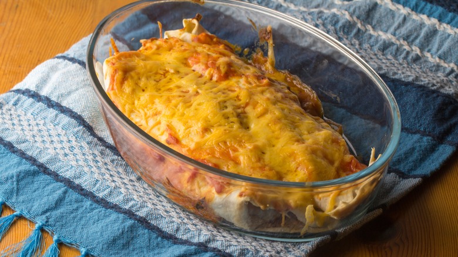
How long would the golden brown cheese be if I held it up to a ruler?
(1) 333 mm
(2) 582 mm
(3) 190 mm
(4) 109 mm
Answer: (3) 190 mm
